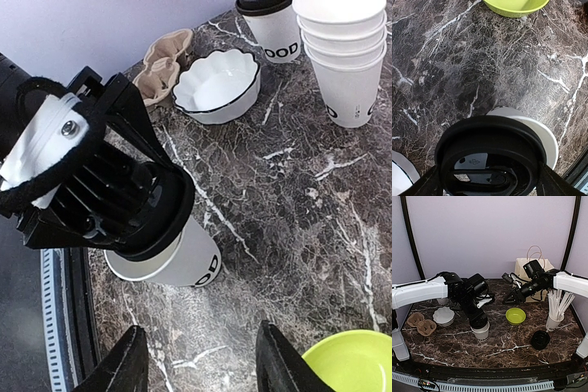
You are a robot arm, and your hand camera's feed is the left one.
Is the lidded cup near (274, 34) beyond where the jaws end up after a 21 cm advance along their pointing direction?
Yep

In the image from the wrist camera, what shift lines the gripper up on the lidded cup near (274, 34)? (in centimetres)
right by 10.4, up by 14.8

